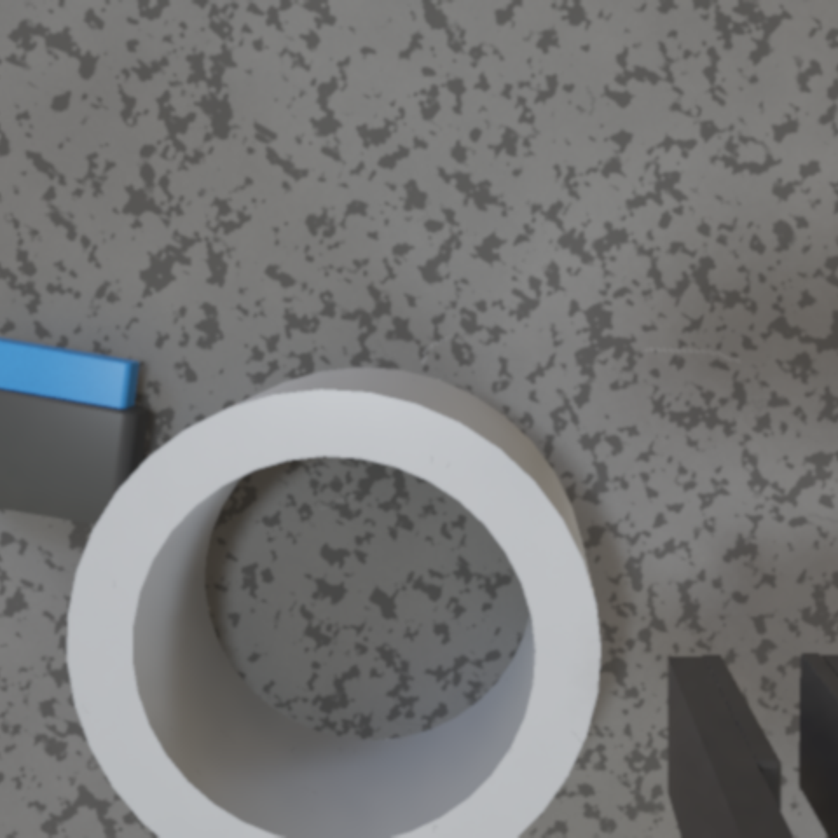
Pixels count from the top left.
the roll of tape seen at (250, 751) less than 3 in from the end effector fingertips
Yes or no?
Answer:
no
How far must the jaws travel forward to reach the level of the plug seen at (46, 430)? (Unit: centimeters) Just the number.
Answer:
10.8
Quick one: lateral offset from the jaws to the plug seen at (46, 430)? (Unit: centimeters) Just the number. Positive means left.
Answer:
+13.1
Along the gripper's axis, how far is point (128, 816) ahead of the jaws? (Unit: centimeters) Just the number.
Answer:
12.2
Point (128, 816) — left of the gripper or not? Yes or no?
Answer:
yes
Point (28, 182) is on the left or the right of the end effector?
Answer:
left
